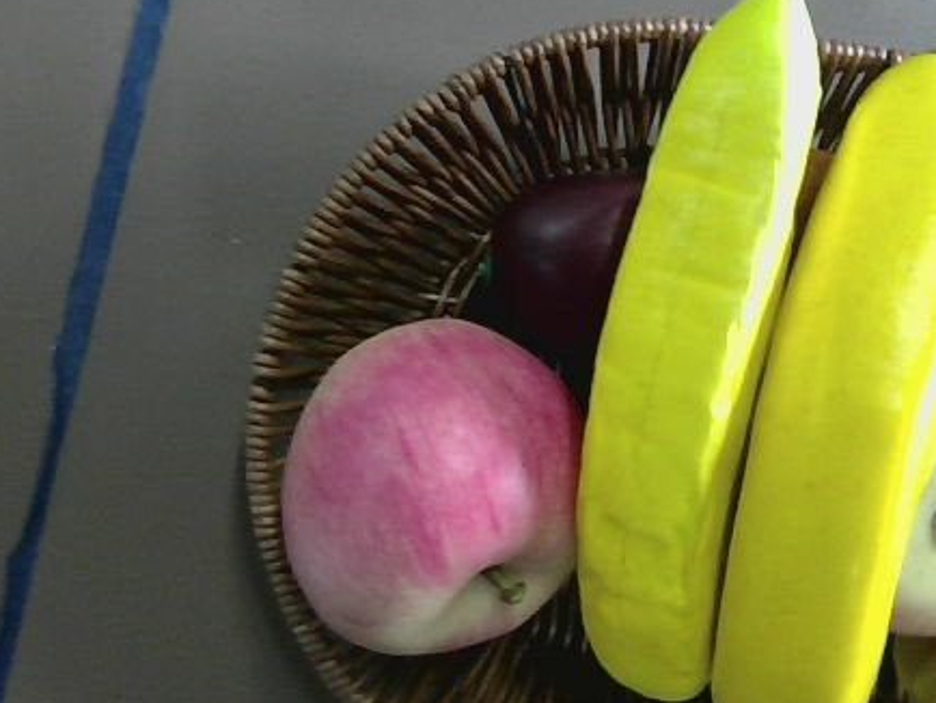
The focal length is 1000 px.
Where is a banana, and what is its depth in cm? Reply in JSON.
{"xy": [865, 346], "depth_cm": 21.3}
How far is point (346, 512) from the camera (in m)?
0.23
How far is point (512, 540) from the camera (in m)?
0.23
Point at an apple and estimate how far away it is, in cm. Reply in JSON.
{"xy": [434, 445], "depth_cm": 23.3}
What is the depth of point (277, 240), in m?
0.32
